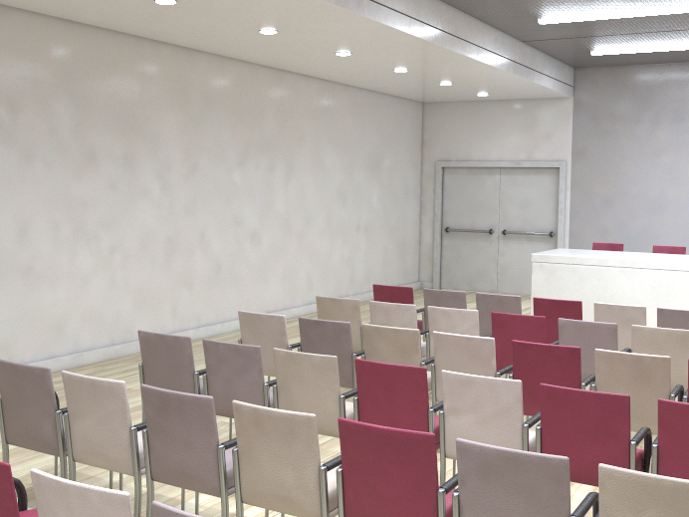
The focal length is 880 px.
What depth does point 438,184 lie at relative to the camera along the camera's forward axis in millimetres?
16555

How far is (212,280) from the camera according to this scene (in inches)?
434

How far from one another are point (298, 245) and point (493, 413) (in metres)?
8.20

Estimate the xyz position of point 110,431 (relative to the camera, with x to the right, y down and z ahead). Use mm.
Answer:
(-1212, 896, 4529)

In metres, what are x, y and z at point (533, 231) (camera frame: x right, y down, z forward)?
(3.33, -0.48, 15.93)

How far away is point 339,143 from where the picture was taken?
543 inches

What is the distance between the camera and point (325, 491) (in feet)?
13.0

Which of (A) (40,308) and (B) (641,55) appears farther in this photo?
(B) (641,55)

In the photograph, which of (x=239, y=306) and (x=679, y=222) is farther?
(x=679, y=222)

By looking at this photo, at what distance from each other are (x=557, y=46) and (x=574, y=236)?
378 centimetres

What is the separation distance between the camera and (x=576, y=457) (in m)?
4.68

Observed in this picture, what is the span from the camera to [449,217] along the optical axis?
16.6 m

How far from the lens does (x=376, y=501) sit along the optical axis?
3859 millimetres

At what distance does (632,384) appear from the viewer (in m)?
5.72

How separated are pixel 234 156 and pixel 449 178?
6.28 metres

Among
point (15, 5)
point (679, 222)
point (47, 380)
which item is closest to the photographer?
point (47, 380)

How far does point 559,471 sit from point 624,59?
12.1 m

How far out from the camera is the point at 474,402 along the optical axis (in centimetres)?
489

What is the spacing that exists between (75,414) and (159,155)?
18.8ft

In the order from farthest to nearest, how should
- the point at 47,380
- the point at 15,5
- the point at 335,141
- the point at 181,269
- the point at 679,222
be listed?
the point at 679,222, the point at 335,141, the point at 181,269, the point at 15,5, the point at 47,380

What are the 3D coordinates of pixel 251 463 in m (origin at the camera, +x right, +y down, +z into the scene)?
(-0.44, 0.95, 4.13)

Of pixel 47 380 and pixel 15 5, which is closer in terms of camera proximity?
pixel 47 380

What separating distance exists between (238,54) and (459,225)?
703cm
